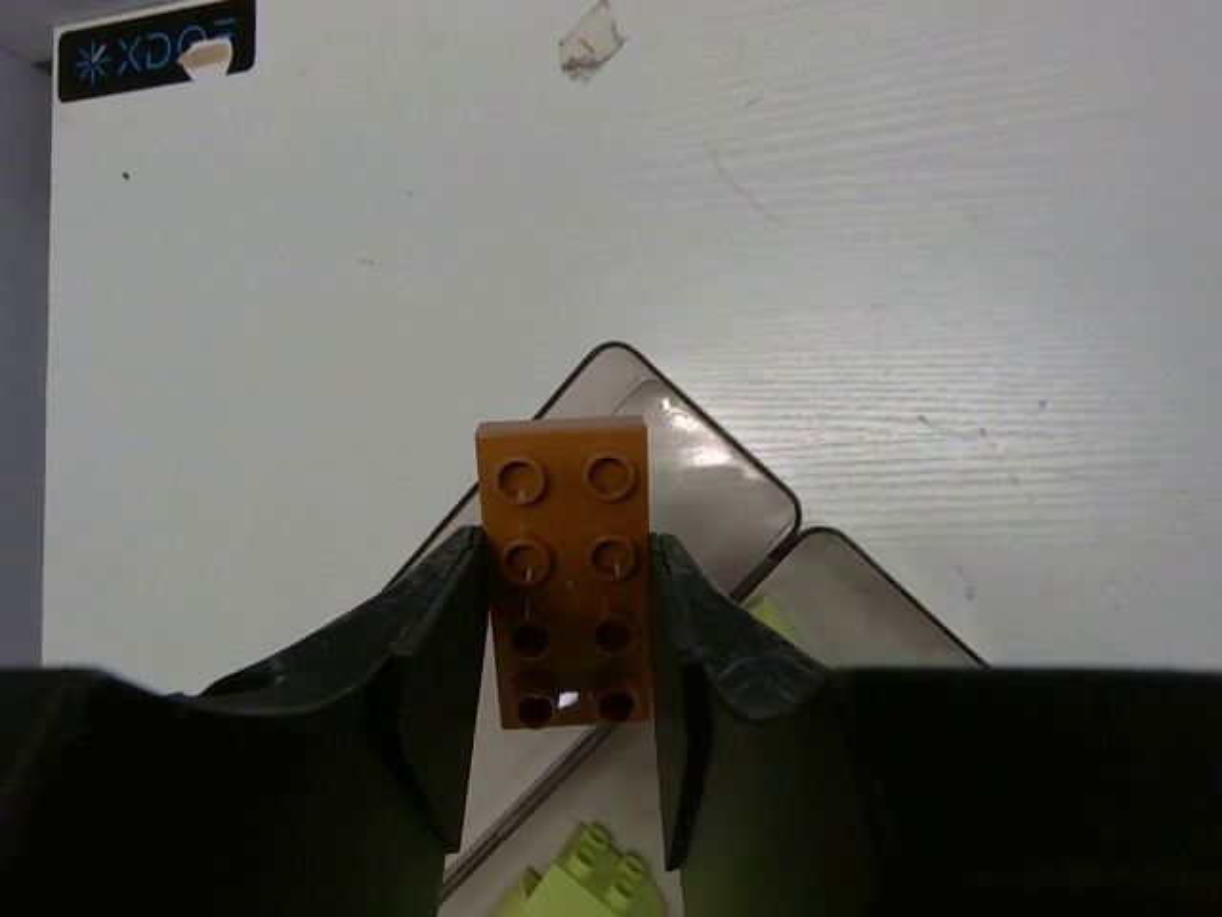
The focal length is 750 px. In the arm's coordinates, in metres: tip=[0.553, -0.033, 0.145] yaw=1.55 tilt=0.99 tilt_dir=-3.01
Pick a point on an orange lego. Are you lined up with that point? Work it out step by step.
Orange lego: pixel (562, 482)
Going straight down, the gripper lands at: (569, 549)
Gap right in the image ≈ 0.003 m
Gap up in the image ≈ 0.013 m
Image right, in the arm's axes = (cos(yaw), sin(yaw)) = (cos(1.55), sin(1.55)) = (0.021, 1.000)
Image up, in the arm's axes = (-sin(yaw), cos(yaw)) = (-1.000, 0.021)
Move = gap right × image right + gap up × image up = 0.003 × (0.021, 1.000) + 0.013 × (-1.000, 0.021) = (-0.013, 0.003) m
New position = tip + move = (0.553, -0.033) + (-0.013, 0.003) = (0.540, -0.030) m
Length of the move = √((-0.013)² + 0.003²) = 0.013 m
Lined up (within 0.02 m)? 0.013 < 0.02, so yes
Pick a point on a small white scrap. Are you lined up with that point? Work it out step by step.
Small white scrap: pixel (205, 62)
Going straight down, the gripper lands at: (569, 549)
Gap right in the image ≈ -0.205 m
Gap up in the image ≈ 0.214 m
Image right, in the arm's axes = (cos(yaw), sin(yaw)) = (cos(1.55), sin(1.55)) = (0.021, 1.000)
Image up, in the arm's axes = (-sin(yaw), cos(yaw)) = (-1.000, 0.021)
Move = gap right × image right + gap up × image up = -0.205 × (0.021, 1.000) + 0.214 × (-1.000, 0.021) = (-0.218, -0.201) m
New position = tip + move = (0.553, -0.033) + (-0.218, -0.201) = (0.335, -0.234) m
Length of the move = √((-0.218)² + (-0.201)²) = 0.297 m
Lined up (within 0.02 m)? 0.297 ≥ 0.02, so no
